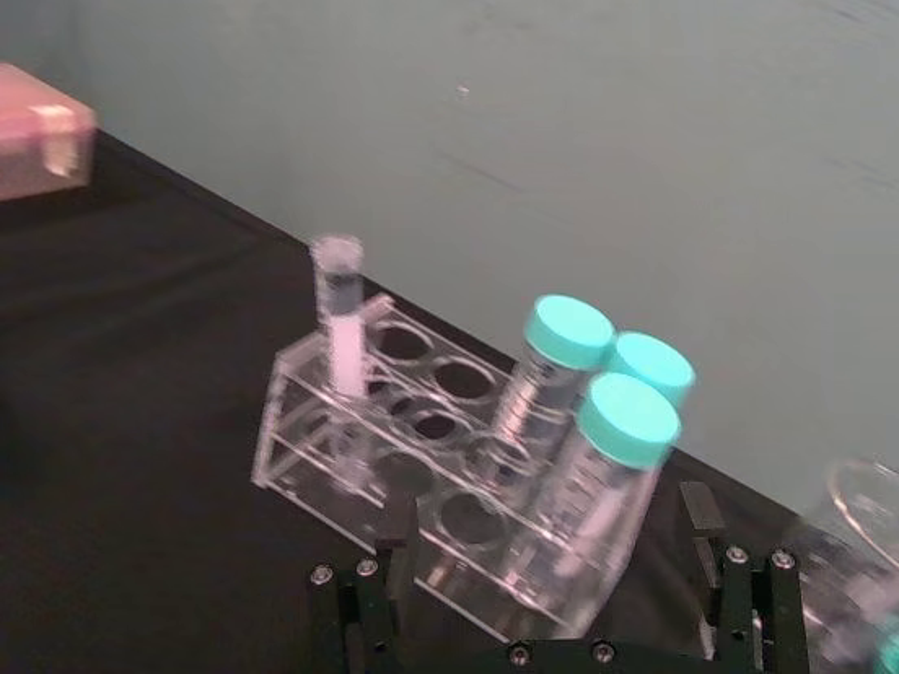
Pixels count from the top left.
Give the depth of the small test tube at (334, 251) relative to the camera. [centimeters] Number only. 24.5
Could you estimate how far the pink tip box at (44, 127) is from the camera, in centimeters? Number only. 39.4
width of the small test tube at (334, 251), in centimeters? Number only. 1.8
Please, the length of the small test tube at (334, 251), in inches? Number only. 2.5
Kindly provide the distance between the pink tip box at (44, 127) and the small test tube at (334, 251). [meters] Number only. 0.282
